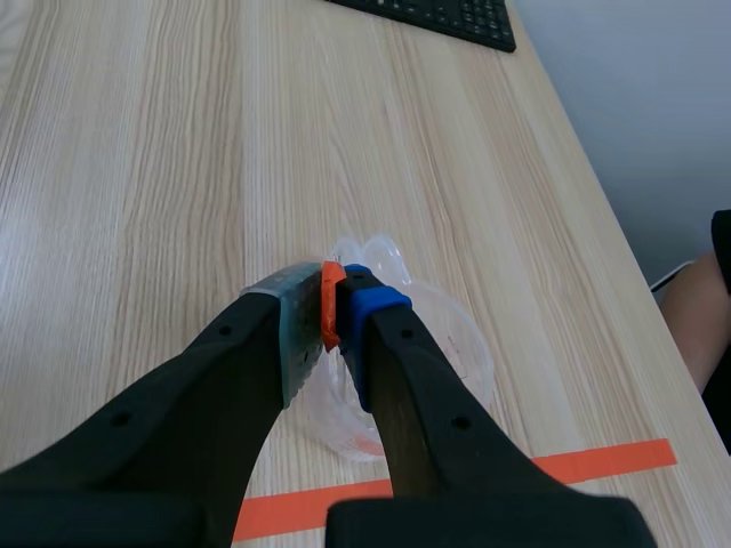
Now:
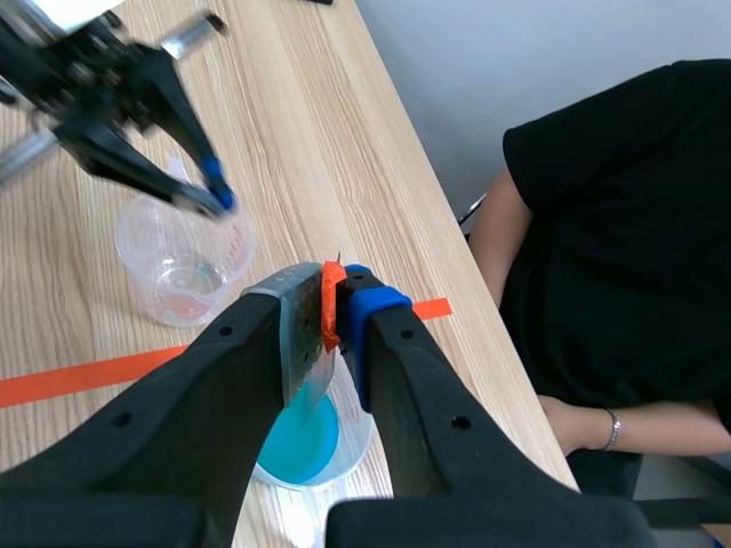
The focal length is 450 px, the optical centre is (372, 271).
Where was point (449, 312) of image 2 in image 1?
[673, 461]
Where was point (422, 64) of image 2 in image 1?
[593, 126]
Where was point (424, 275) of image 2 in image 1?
[637, 403]
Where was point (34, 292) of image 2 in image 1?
hidden
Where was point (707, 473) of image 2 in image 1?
out of view
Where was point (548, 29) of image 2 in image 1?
out of view
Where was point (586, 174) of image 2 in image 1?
out of view
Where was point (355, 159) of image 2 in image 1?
[549, 239]
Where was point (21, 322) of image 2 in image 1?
hidden
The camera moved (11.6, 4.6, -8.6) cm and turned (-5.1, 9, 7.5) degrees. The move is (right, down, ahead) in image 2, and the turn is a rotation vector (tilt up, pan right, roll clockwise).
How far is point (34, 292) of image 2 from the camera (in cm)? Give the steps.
In image 1: hidden, so can't triangulate
Estimated depth ≈ 33.9 cm
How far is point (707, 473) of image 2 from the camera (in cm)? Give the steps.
In image 1: out of view, so can't triangulate
Estimated depth ≈ 154.3 cm
